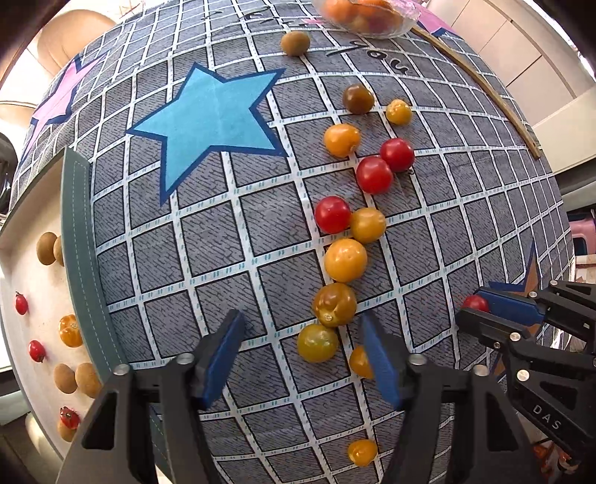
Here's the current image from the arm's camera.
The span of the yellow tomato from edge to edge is 0.9 inches.
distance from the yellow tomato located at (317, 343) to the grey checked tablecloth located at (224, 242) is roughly 3.0 inches
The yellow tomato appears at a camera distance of 4.5 inches.
